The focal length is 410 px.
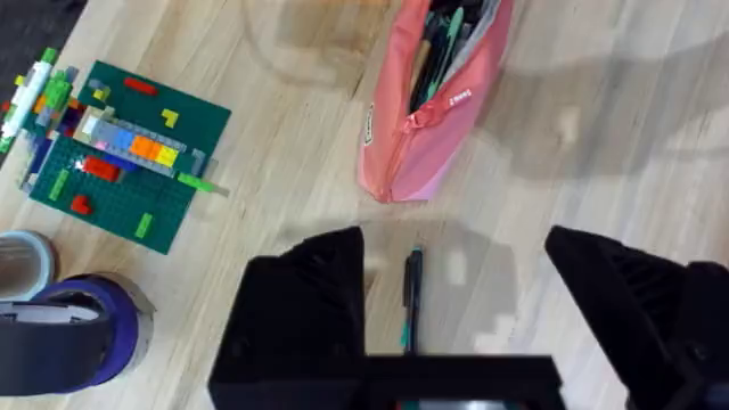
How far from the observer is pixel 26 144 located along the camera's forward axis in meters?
0.440

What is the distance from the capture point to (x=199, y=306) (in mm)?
408

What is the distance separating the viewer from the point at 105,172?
0.407 meters

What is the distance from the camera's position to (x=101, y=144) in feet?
1.211

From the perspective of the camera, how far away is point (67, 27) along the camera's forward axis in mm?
1396

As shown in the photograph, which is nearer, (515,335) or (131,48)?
(515,335)

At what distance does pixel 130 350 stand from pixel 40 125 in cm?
20.4

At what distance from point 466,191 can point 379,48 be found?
0.576 feet

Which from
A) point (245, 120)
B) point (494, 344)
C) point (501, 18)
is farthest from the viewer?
point (245, 120)

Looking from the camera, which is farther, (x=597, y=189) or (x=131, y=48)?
(x=131, y=48)

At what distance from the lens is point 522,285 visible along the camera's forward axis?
1.307 feet

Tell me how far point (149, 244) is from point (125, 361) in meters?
0.111

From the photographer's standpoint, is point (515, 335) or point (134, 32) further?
point (134, 32)

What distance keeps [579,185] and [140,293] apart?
17.50 inches

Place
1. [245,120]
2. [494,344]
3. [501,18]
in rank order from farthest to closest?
[245,120] → [494,344] → [501,18]

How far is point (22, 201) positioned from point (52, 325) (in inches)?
8.31

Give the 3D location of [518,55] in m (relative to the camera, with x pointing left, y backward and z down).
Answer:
(-0.163, -0.429, -0.159)

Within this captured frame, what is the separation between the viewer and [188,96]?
43.6 cm

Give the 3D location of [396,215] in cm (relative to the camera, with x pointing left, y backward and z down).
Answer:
(-3.6, -41.2, 0.6)

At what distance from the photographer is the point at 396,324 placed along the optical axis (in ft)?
1.305

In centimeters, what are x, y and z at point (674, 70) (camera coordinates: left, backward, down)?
(-31.8, -42.0, -14.1)

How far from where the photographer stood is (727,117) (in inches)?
16.20
